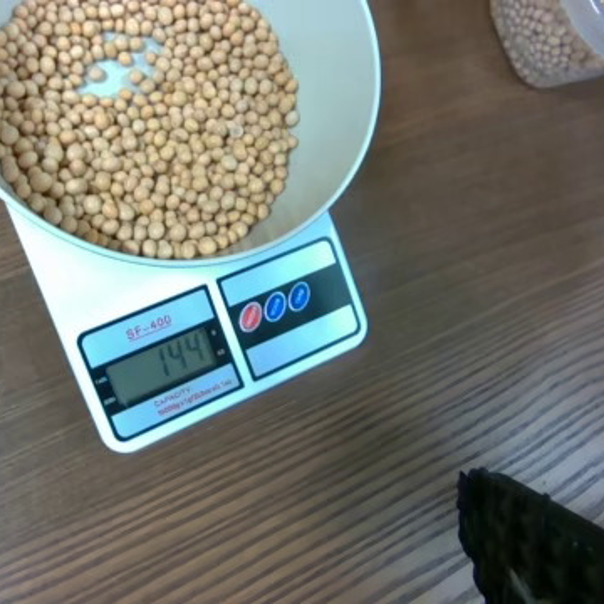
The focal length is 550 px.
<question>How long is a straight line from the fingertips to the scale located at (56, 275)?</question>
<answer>Around 7.1 in.</answer>
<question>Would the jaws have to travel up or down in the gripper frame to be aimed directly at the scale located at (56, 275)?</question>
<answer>Down.</answer>
